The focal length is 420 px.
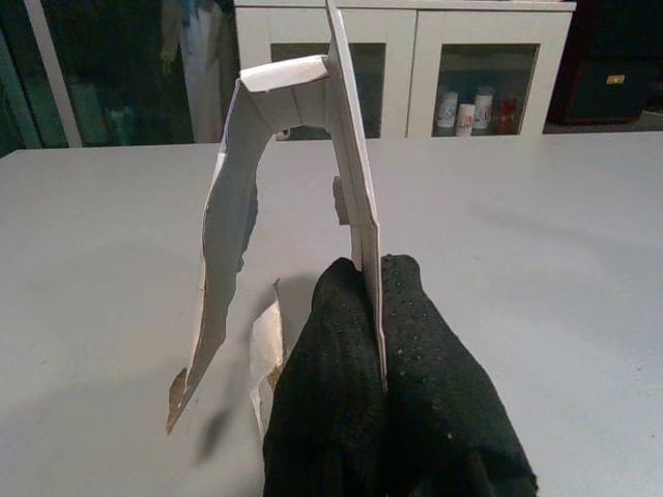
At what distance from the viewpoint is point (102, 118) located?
1.129 meters

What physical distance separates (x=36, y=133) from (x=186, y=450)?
1236 mm

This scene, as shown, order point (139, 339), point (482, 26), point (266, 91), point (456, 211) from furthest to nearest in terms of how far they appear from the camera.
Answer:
point (482, 26), point (456, 211), point (139, 339), point (266, 91)

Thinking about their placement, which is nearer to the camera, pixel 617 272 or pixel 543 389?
pixel 543 389

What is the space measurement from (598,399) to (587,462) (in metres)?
0.042

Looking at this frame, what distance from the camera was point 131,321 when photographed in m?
0.284

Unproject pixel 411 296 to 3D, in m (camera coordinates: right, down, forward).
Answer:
(0.014, 0.009, 0.074)

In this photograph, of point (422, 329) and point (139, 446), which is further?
point (139, 446)

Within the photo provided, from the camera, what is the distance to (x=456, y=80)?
0.941 m

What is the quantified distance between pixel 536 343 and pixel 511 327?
0.056ft

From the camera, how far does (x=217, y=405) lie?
0.226 metres

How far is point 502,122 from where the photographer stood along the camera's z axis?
101.1cm

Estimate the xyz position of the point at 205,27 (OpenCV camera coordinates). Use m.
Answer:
(-0.317, -0.547, 1.038)

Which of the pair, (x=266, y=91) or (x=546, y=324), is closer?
(x=266, y=91)

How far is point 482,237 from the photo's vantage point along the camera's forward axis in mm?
375

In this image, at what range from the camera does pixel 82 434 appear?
0.211 meters

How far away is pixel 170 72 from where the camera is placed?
1.090 m

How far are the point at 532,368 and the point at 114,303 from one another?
0.281 m

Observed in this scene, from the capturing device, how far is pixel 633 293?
0.305 metres

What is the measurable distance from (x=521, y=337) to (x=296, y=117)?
216mm

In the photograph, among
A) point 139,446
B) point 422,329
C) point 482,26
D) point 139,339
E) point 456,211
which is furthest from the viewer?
point 482,26

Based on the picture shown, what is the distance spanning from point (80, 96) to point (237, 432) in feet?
3.863

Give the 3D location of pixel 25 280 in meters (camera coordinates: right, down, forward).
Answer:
(-0.239, 0.025, 0.326)
